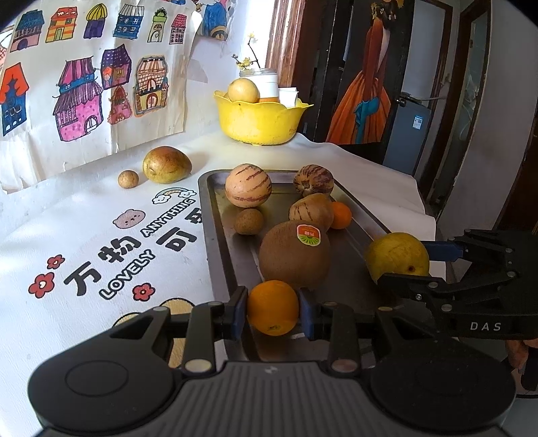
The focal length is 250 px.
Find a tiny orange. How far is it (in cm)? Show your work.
Position in the image: (341, 215)
Opposite edges: (340, 229), (342, 202)
Span in the image = sqrt((342 - 340)^2 + (229 - 202)^2) = 27 px
Actual span: about 3.1 cm
Distance from the camera = focal length * actual span / span in the image = 250 * 3.1 / 27 = 28.7 cm
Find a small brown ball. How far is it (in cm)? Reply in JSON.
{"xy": [127, 179], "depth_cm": 28.6}
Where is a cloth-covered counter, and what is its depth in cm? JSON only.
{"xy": [83, 235], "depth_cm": 20.8}
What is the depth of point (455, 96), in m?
1.52
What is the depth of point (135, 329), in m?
0.08
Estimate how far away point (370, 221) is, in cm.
28.9
